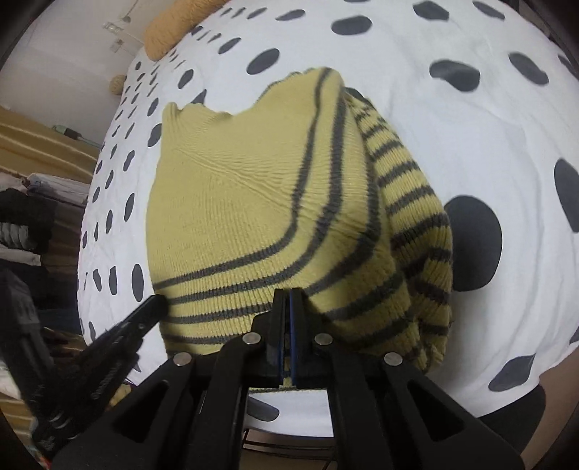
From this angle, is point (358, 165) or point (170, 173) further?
point (170, 173)

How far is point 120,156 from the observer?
1.553 feet

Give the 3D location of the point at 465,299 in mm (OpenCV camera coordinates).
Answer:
(119, 40, 108)

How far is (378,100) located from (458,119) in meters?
0.075

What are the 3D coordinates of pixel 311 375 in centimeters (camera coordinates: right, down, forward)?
(0.8, 4.6, 6.4)

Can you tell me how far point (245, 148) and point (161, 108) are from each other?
43.0cm

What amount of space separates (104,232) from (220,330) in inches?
20.55

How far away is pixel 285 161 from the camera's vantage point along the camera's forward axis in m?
0.125

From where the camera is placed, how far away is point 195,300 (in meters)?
0.143

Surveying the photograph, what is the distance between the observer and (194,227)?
0.152 m

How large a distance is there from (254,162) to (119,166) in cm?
54.6

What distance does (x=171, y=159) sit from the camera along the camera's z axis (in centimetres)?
19.7

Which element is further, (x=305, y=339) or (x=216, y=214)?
(x=216, y=214)

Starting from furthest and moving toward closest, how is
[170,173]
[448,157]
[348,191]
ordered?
[170,173]
[448,157]
[348,191]

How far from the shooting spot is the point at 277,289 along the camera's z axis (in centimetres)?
11.5

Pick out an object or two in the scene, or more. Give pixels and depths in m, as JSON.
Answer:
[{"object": "striped sleeve", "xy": [416, 217], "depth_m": 0.097}]

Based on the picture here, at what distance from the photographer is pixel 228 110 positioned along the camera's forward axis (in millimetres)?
258

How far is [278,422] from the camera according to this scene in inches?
6.46
